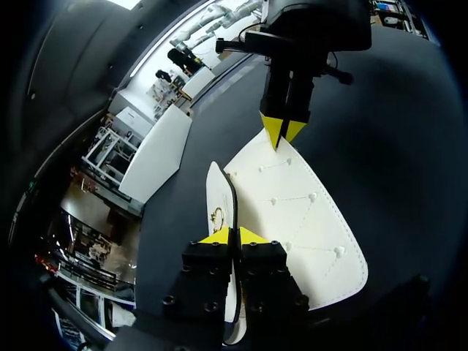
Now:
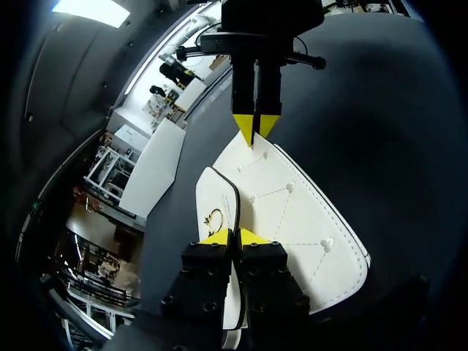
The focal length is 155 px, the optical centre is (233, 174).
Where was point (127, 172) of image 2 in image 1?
[126, 154]
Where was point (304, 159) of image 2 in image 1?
[320, 167]
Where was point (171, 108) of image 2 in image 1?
[175, 94]
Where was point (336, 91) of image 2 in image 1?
[354, 104]
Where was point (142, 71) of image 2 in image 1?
[150, 55]
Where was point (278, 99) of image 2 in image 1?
[307, 108]
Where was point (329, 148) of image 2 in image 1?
[345, 160]
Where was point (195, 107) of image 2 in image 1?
[202, 96]
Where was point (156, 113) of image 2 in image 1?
[160, 98]
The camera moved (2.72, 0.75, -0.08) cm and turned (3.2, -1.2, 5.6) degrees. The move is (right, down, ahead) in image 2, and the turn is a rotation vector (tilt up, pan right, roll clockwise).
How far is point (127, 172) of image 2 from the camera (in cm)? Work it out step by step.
Match in image 1: (126, 154)
Lens distortion: too large to triangulate
Depth by eye ~ 329.1 cm
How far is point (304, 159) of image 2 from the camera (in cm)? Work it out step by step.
Match in image 1: (320, 167)
Lens distortion: too large to triangulate
Depth by eye ~ 17.3 cm
